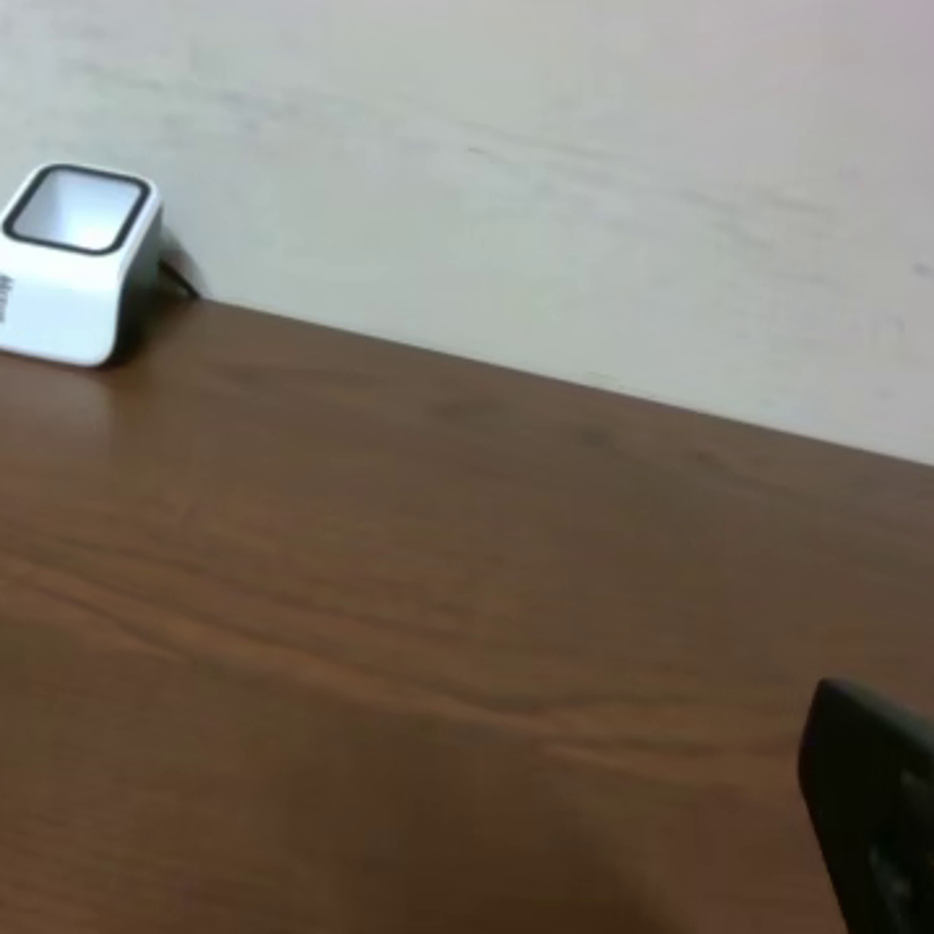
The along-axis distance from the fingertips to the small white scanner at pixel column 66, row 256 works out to 0.414 m.
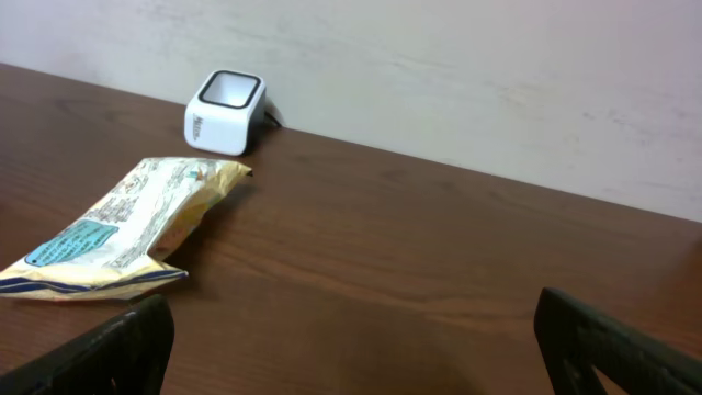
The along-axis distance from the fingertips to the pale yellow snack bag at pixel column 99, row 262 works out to 0.133 m.
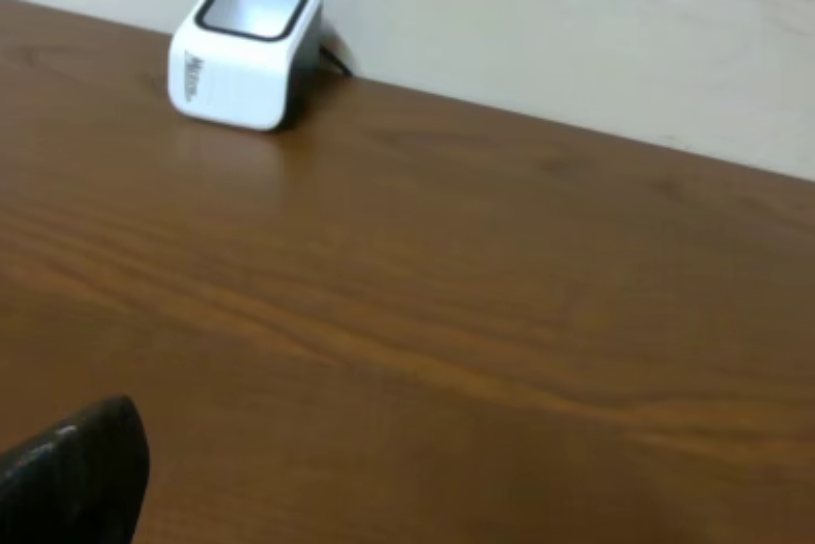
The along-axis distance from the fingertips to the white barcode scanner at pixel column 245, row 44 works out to 0.413 m.
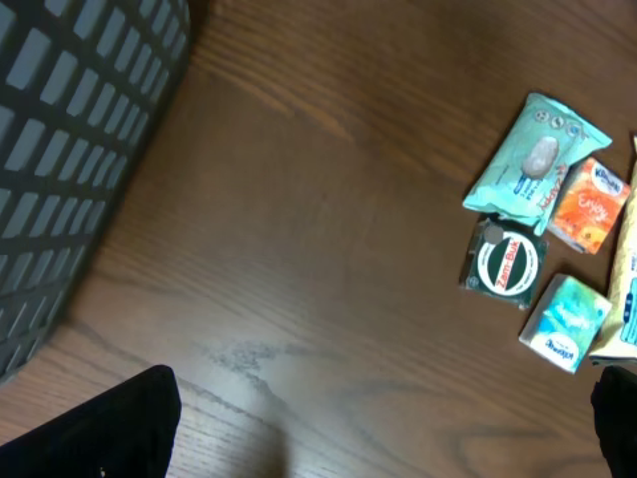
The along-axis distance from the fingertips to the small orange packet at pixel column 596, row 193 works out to 0.292 m.
